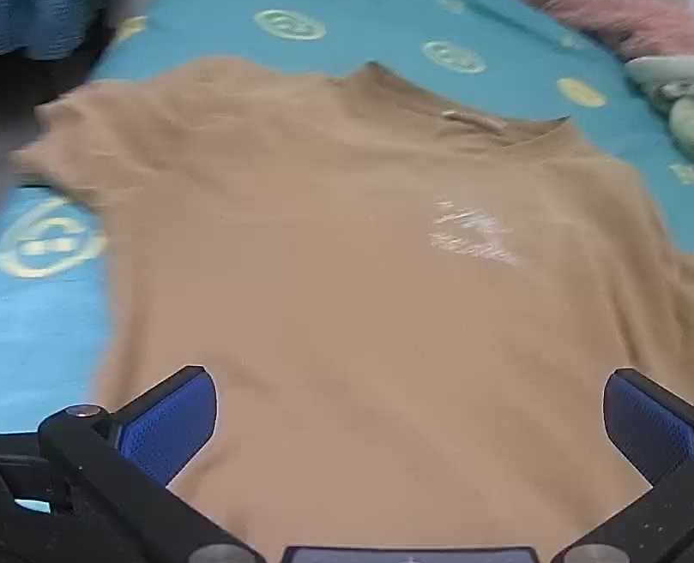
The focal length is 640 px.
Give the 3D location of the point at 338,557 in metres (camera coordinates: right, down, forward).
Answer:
(-0.001, 0.030, 0.064)

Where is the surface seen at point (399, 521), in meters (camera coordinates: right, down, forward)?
(0.024, 0.119, 0.300)

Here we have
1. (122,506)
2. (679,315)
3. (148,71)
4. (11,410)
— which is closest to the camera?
(122,506)

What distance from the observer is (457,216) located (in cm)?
46.9

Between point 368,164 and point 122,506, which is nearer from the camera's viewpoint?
point 122,506

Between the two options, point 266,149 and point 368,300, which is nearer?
point 368,300

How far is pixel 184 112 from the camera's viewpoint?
0.495 m

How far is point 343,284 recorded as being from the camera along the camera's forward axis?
16.10 inches

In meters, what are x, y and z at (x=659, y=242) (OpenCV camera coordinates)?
(0.266, -0.030, 0.502)

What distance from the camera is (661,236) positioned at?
0.510 m

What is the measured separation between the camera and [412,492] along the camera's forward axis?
1.032ft

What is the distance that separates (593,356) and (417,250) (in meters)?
0.140

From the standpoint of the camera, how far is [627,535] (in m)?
0.065

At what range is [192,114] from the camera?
0.495 metres

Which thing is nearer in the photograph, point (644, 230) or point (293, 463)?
point (293, 463)

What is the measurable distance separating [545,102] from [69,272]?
59.8 centimetres

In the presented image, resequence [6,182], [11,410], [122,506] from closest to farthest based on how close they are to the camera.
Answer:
[122,506] → [11,410] → [6,182]

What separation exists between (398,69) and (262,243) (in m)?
0.353

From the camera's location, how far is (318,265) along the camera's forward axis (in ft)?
1.365

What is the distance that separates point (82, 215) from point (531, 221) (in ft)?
1.088

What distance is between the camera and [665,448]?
4.12 inches

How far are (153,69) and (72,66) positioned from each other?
1.988 feet

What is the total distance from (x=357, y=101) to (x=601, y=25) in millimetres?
580
